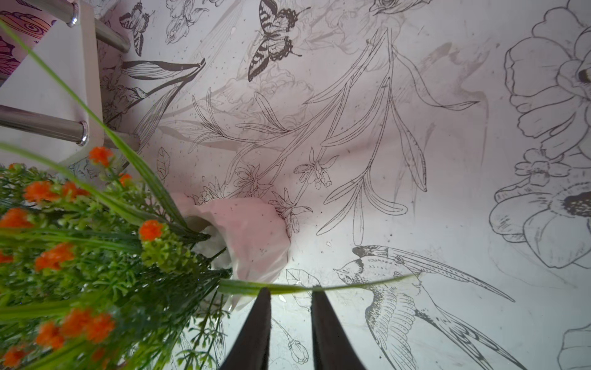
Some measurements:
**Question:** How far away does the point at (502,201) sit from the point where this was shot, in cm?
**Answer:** Approximately 14.8 centimetres.

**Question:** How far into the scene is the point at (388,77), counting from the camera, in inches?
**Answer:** About 7.1 inches from the camera.

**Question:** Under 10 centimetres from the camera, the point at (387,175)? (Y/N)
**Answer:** N

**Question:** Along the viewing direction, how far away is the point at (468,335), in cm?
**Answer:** About 15.4 centimetres.

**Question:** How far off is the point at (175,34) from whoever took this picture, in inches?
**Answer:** It's about 11.6 inches away.

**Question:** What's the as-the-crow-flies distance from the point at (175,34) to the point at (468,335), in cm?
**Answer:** They're about 44.5 centimetres apart.

